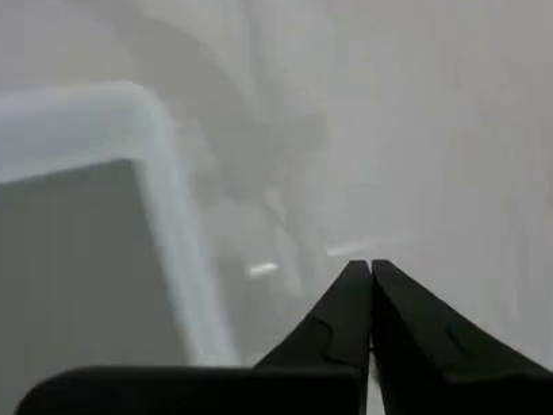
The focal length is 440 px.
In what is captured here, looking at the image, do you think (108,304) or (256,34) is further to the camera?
(256,34)

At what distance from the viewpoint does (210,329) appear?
0.675 feet

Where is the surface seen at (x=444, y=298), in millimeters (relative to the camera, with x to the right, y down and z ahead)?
(91, 49, 229)

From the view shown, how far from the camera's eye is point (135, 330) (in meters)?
0.201

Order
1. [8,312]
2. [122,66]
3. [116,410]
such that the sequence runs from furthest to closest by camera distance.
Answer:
[122,66], [8,312], [116,410]

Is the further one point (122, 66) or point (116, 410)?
point (122, 66)

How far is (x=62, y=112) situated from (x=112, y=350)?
10.8cm

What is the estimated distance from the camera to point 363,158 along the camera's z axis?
234 millimetres

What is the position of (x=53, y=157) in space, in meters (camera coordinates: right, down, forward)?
(-0.098, -0.022, 0.206)

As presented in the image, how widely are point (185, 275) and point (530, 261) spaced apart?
19.2cm

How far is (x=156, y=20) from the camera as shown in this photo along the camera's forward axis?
0.229 meters

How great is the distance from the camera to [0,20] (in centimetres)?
21.8

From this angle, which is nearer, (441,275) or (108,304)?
(108,304)

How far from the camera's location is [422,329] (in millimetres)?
68

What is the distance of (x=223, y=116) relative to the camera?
22.6cm

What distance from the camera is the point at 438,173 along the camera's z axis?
24.0 centimetres

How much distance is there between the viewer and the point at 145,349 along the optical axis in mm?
201

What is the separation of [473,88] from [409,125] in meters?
0.052

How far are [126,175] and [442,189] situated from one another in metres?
0.165

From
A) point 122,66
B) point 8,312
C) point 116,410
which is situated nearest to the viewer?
point 116,410

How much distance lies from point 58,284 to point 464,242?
7.96 inches

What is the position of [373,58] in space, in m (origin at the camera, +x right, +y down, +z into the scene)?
(0.056, -0.085, 0.245)

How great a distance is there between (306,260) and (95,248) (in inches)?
3.81
